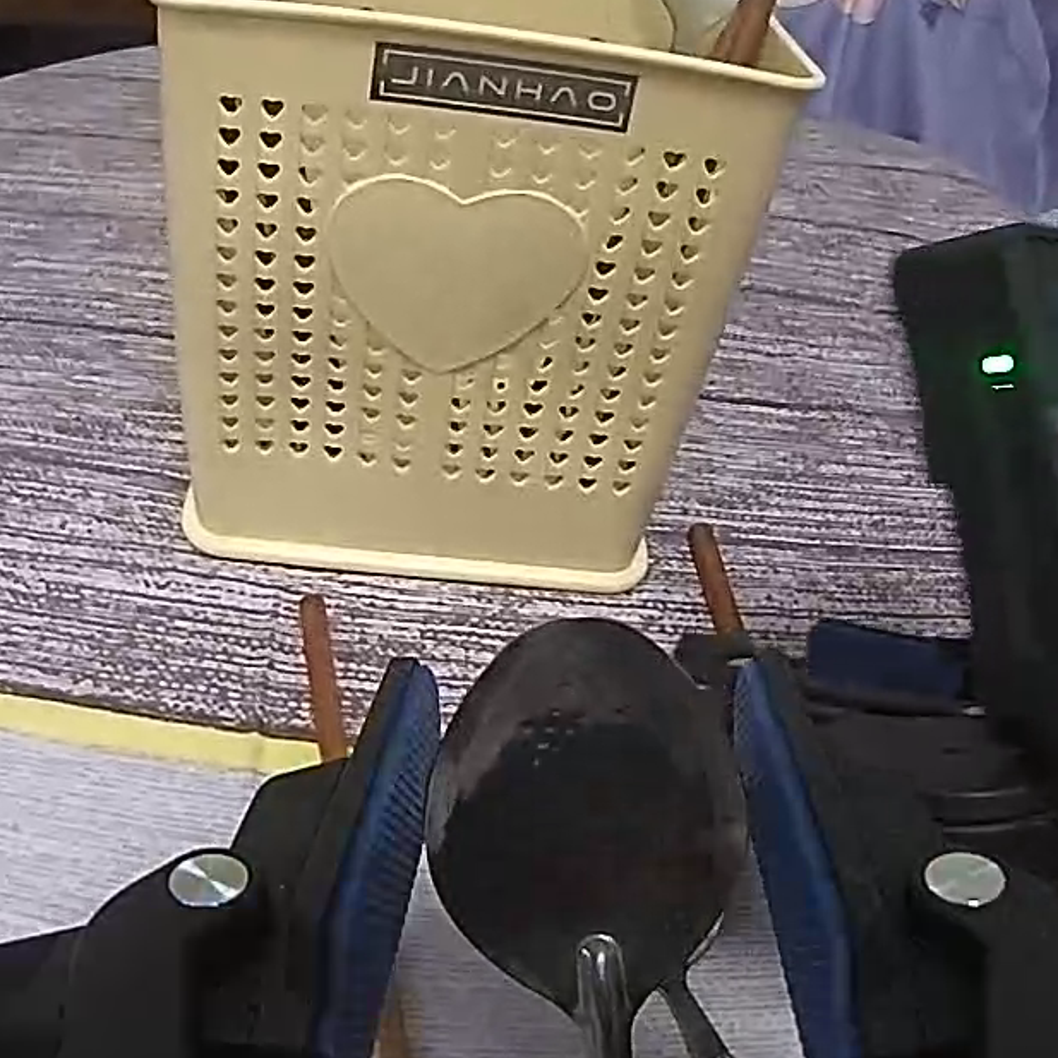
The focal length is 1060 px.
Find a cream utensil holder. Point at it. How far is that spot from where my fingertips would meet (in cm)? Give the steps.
Where the fingertips would meet: pixel (588, 688), depth ≈ 13.1 cm
Cream utensil holder: pixel (467, 218), depth ≈ 22.0 cm
Forward = object depth - fingertip depth = 22.0 - 13.1 = 8.9 cm
Right of the fingertips ≈ -2.6 cm
Down from the fingertips ≈ -7.6 cm
Straight-line distance = √(forward² + right² + down²) = √(8.9² + (-2.6)² + (-7.6)²) = 12.0 cm
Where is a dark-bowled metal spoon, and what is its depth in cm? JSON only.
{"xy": [582, 806], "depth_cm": 10.9}
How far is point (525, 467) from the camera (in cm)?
26.8
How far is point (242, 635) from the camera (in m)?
0.26
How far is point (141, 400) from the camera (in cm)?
32.0
